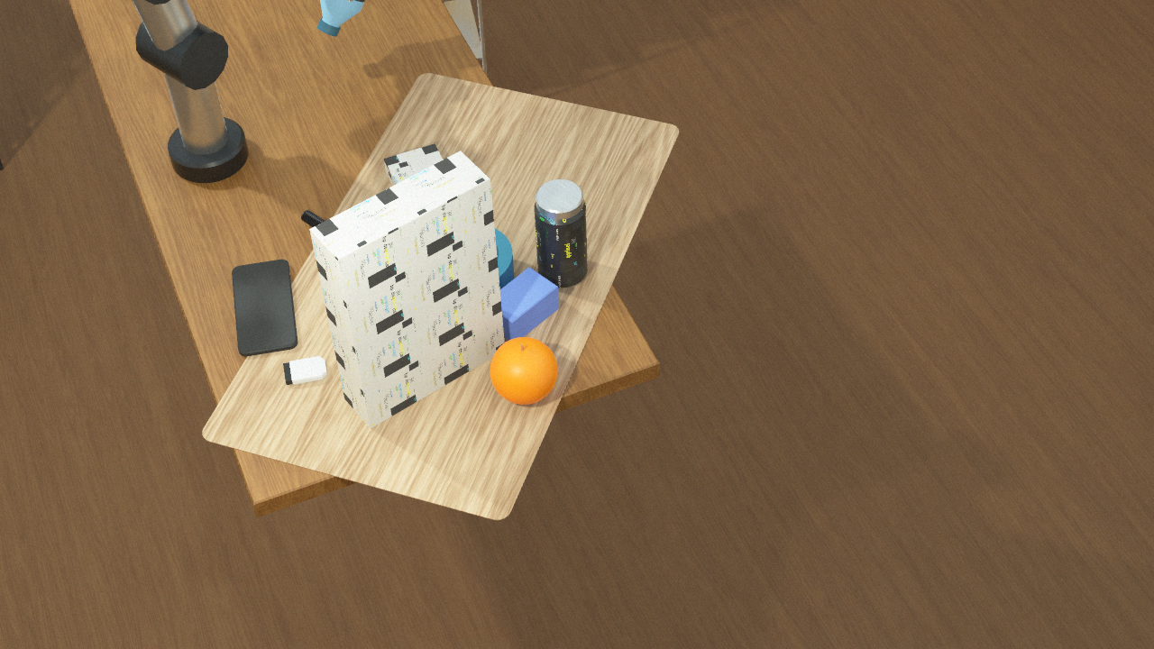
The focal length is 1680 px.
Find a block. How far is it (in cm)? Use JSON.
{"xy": [526, 303], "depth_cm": 202.3}
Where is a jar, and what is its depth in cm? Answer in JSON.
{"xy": [561, 233], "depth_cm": 201.4}
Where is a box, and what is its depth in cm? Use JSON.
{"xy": [412, 287], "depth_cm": 184.4}
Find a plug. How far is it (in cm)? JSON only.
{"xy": [305, 370], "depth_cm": 200.2}
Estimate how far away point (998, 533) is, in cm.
287.8
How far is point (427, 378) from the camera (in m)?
1.965
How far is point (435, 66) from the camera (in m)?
2.381
